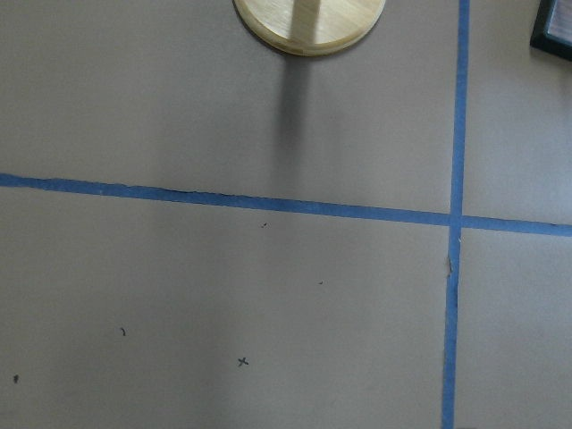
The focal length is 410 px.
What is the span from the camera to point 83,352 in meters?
0.312

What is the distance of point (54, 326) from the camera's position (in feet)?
1.022

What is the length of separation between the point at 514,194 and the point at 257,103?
23.4 cm

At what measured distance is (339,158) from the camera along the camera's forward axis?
1.134ft

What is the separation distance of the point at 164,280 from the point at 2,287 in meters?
0.120

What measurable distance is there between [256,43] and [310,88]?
2.36 inches

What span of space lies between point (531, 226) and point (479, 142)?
0.085 meters

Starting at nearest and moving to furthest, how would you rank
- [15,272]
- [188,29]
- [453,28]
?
[15,272] < [188,29] < [453,28]

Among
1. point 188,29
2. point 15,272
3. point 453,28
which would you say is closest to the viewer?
point 15,272

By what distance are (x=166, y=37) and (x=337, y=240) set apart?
0.219 metres

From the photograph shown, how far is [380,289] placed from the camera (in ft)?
1.108

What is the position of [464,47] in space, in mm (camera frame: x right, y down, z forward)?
(157, -147, 367)

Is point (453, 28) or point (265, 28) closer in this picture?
point (265, 28)

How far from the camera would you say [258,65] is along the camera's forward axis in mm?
347

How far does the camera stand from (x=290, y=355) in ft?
1.069

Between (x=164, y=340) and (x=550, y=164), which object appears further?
(x=550, y=164)

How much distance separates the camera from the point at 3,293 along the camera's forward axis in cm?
31.1

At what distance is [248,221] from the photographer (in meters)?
0.333

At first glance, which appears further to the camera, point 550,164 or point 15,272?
point 550,164

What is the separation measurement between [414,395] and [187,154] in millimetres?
267

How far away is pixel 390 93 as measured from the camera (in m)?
0.356

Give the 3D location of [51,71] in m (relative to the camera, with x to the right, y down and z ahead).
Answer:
(-0.189, -0.113, 0.330)

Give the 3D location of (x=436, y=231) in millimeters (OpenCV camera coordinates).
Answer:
(125, 16, 347)
